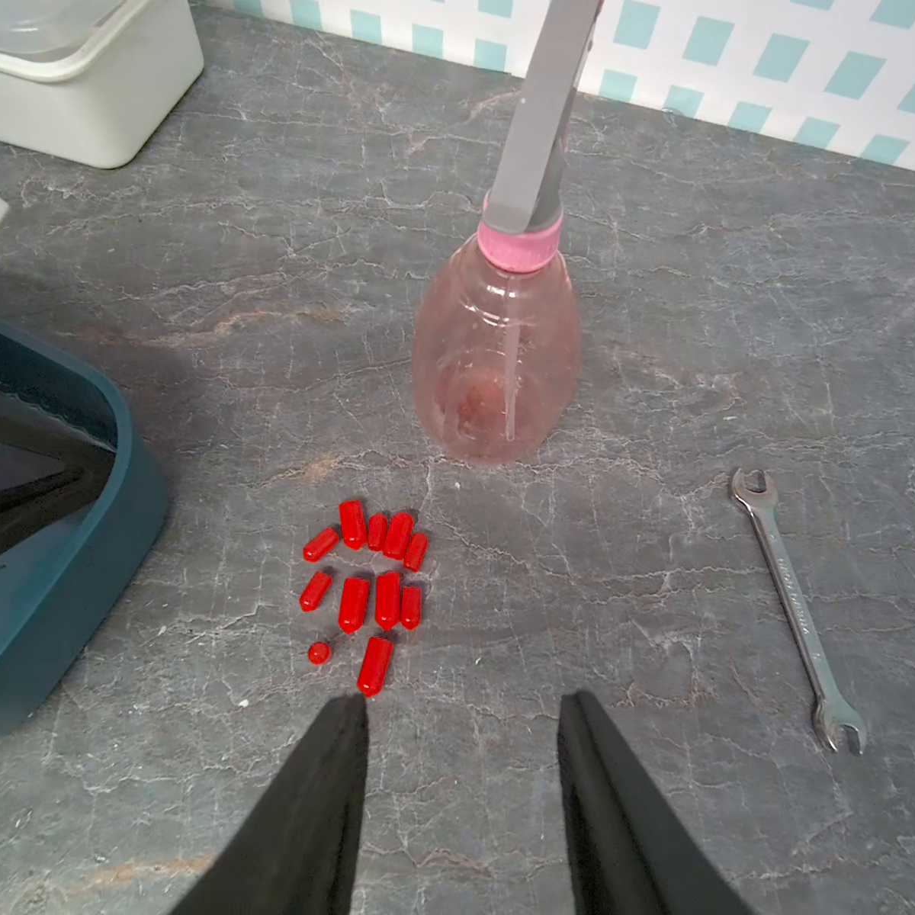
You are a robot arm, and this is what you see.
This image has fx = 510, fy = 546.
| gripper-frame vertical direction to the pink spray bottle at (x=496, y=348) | Up. |
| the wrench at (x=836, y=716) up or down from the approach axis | Down. |
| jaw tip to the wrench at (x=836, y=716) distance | 24.6 cm. |
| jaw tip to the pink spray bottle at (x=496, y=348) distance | 15.4 cm. |
